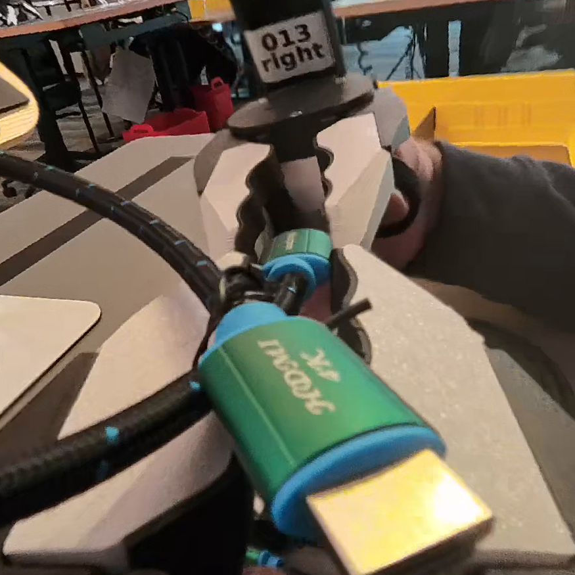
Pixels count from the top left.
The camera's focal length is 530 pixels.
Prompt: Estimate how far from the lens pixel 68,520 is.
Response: Depth: 6.5 cm.

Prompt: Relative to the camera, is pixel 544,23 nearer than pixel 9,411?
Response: no

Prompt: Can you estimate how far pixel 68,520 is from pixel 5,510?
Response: Roughly 1.3 cm in a straight line.

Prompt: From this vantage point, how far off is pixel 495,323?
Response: Close to 37.4 cm.

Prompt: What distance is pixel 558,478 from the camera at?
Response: Close to 7.0 cm.

